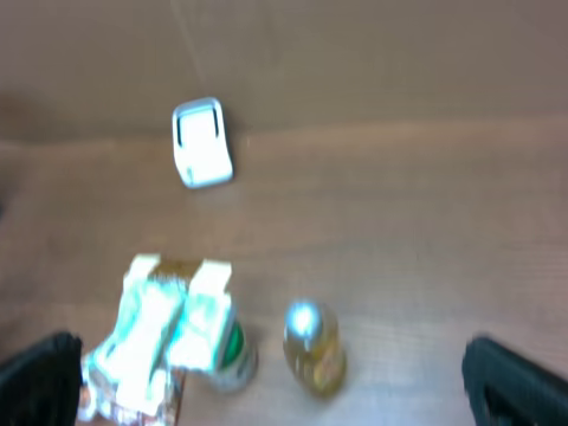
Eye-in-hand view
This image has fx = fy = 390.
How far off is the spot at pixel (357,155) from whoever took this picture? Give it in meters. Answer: ~0.644 meters
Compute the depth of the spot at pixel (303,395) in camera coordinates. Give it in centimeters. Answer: ~43.4 centimeters
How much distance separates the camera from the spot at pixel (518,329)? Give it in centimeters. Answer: ~43.3 centimeters
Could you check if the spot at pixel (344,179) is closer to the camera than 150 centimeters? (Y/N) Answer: Y
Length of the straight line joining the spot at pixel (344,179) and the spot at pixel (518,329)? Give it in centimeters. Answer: ~31.2 centimeters
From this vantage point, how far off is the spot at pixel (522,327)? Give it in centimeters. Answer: ~43.3 centimeters
